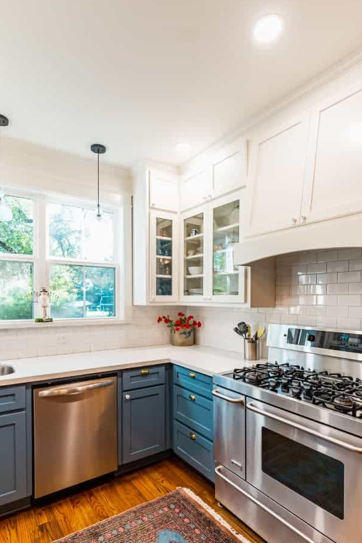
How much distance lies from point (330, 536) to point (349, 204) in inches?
63.5

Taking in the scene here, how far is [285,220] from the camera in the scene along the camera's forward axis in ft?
6.77

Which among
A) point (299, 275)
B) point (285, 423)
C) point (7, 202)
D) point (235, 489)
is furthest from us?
point (7, 202)

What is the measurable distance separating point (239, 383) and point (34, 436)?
1412mm

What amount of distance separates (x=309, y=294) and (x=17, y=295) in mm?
2395

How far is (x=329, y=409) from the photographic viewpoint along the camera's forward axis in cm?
140

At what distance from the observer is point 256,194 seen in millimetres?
2343

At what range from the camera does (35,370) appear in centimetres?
217

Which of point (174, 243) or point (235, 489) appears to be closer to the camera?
point (235, 489)

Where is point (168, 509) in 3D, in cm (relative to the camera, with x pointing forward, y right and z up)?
(197, -9, -160)

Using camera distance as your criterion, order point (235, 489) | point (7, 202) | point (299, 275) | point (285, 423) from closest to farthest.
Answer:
1. point (285, 423)
2. point (235, 489)
3. point (299, 275)
4. point (7, 202)

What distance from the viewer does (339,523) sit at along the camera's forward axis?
1294mm

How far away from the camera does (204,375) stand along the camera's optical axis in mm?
2262

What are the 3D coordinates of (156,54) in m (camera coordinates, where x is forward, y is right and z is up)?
(1.86, -0.13, 1.16)

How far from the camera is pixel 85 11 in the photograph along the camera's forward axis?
63.0 inches

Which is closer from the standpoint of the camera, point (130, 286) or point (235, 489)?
point (235, 489)

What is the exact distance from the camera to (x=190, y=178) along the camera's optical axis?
10.2ft

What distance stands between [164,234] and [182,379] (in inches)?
55.4

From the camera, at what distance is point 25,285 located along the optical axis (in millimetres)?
2804

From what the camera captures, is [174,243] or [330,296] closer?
[330,296]

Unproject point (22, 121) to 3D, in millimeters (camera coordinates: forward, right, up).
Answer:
(2482, -1168, 1086)

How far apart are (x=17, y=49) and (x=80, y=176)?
132cm

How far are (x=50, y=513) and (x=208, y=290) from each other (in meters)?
2.00
